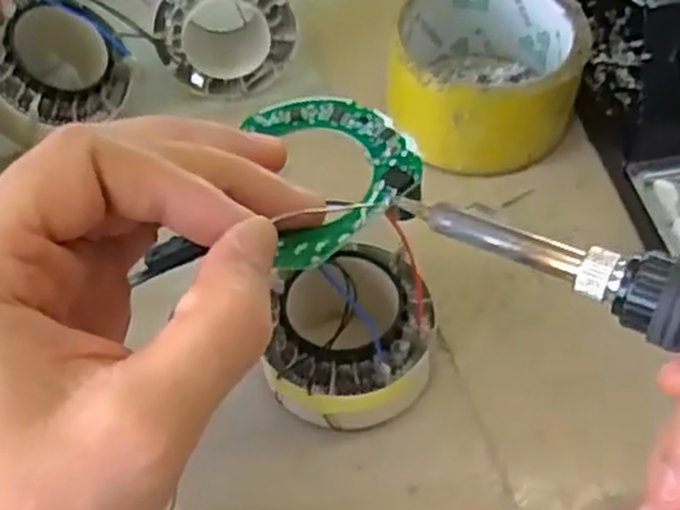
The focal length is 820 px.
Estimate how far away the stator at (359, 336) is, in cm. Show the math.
Edges: (351, 242), (351, 430)
Actual size ≈ 6.9 cm
Size in the image = 430 − 242 = 188 px
Depth = focal length × actual size ÷ size in the image = 820 × 6.9 ÷ 188 = 30.1 cm
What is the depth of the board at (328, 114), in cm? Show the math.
Edges: (240, 126), (419, 198)
Actual size ≈ 5.7 cm
Size in the image = √((419 − 240)² + (198 − 126)²) = 193 px
Depth = focal length × actual size ÷ size in the image = 820 × 5.7 ÷ 193 = 24.2 cm
